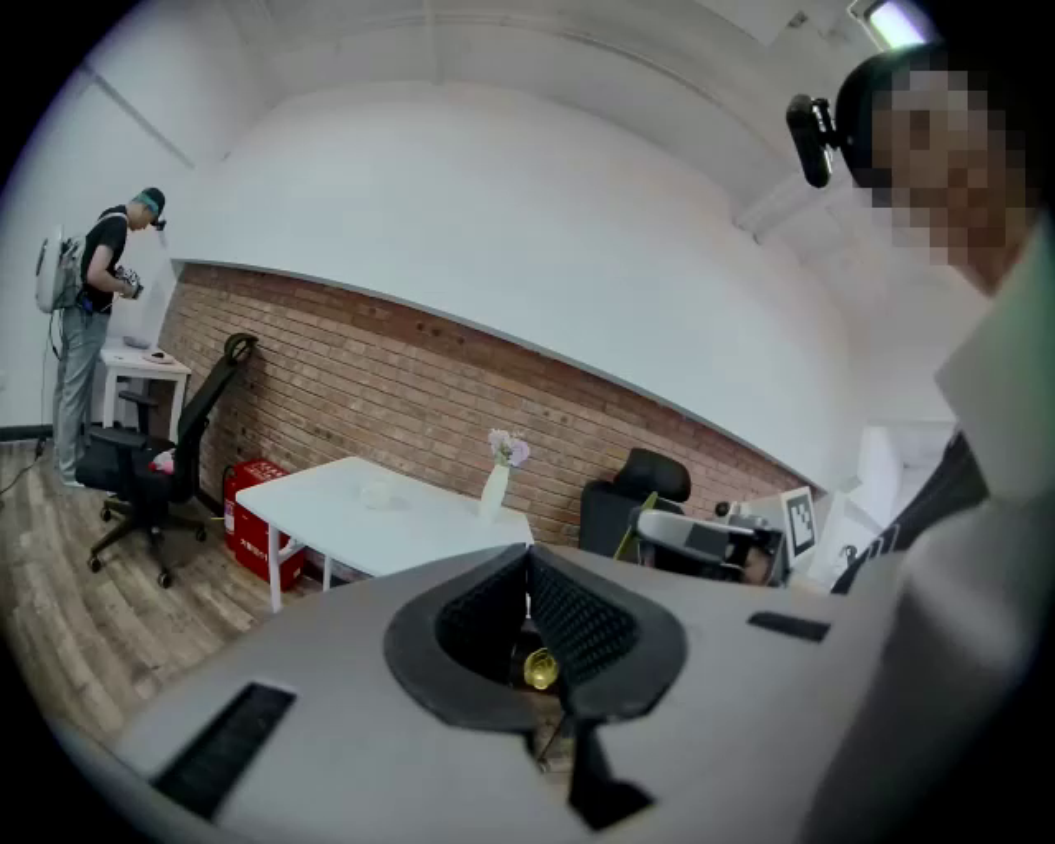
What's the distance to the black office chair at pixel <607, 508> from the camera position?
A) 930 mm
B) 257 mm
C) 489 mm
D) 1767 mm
A)
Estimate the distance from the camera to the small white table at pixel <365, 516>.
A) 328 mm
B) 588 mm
B)
